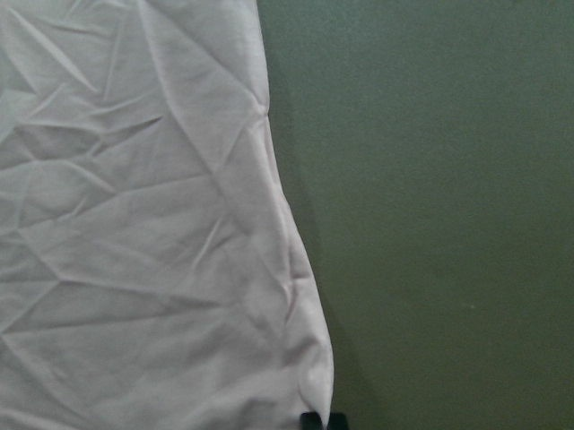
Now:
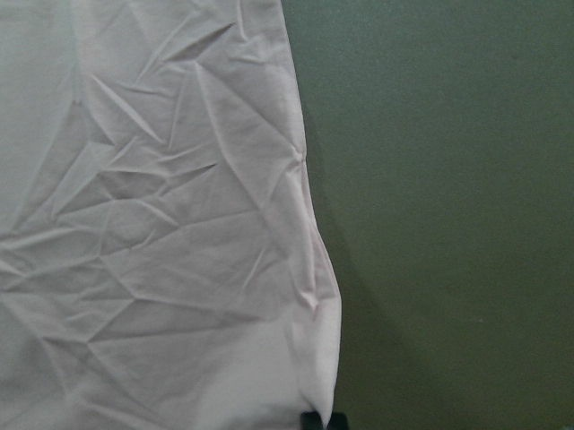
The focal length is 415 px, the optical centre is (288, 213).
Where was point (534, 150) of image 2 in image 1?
[535, 108]
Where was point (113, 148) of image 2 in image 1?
[35, 97]
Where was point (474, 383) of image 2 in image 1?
[462, 378]
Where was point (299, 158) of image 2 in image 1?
[261, 110]
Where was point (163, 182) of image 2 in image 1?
[97, 139]
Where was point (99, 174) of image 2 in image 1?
[16, 128]
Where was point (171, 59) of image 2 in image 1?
out of view
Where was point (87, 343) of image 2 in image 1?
[2, 335]
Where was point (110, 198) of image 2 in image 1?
[31, 158]
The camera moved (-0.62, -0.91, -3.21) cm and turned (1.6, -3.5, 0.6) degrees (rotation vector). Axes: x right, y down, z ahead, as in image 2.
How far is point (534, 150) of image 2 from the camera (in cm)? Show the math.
In image 1: (535, 108)
Lens distortion: small
Without the rotation = (535, 108) rotated by (-1.6, 3.5, -0.6) degrees = (568, 114)
Shift in y = 114 - 150 = -36 px
Pixels from centre = 114 - 213 = -99 px
Depth = (focal length · move down - pixels from centre · move ahead) / shift = (415 · (-0.91) - (-99) · (-3.21)) / (-36) = (-377.65 - 317.79) / (-36) = -695.44 / (-36) = 19.3 cm
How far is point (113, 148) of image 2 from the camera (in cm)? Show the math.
In image 1: (35, 97)
Lens distortion: small
Without the rotation = (35, 97) rotated by (-1.6, 3.5, -0.6) degrees = (69, 116)
Shift in x = 69 - 113 = -44 px
Pixels from centre = 69 - 288 = -219 px
Depth = (focal length · move right - pixels from centre · move ahead) / shift = (415 · (-0.62) - (-219) · (-3.21)) / (-44) = (-257.3 - 702.99) / (-44) = -960.29 / (-44) = 21.8 cm
